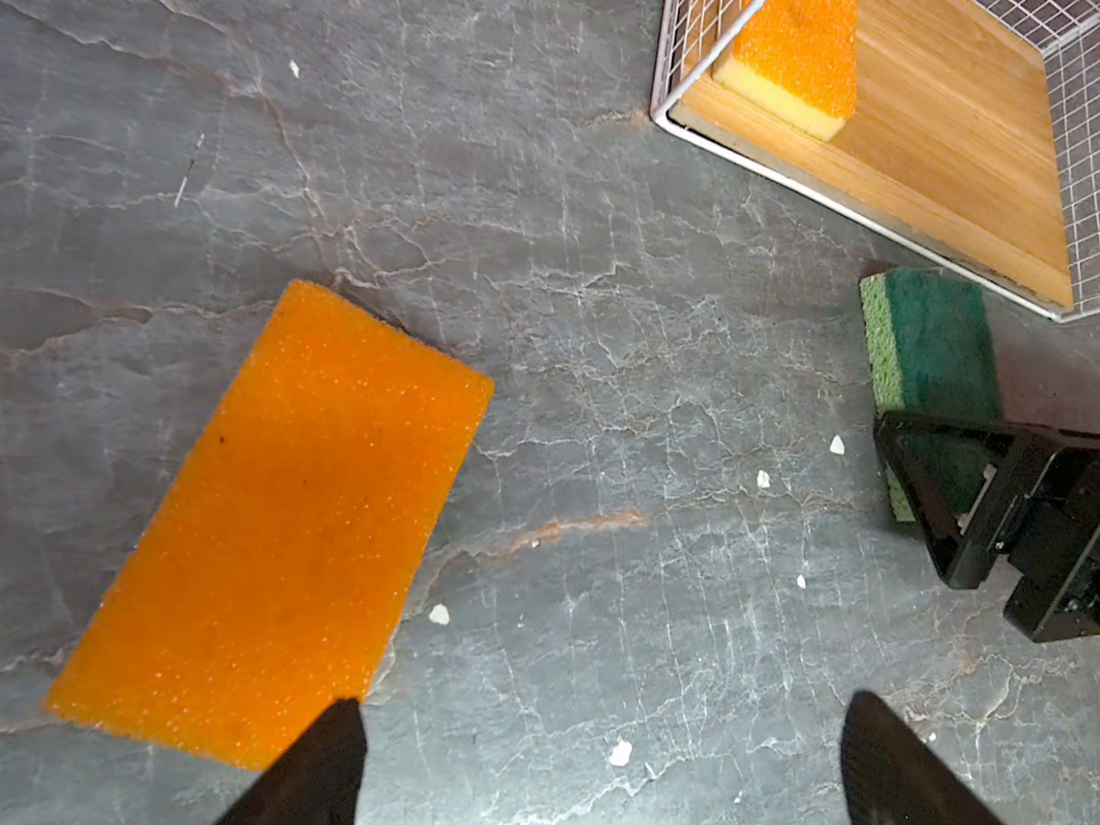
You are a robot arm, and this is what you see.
(1) need distance the orange rectangular sponge at pixel (250, 609) to the green sponge at pixel (926, 323)
Measure in centimeters.
Solution: 30.3 cm
(2) Who's farther from the camera here, the orange rectangular sponge at pixel (250, 609) or the green sponge at pixel (926, 323)?
Solution: the green sponge
(3) I'd like to know the width of the orange rectangular sponge at pixel (250, 609). Measure in centimeters.
Solution: 6.7 cm
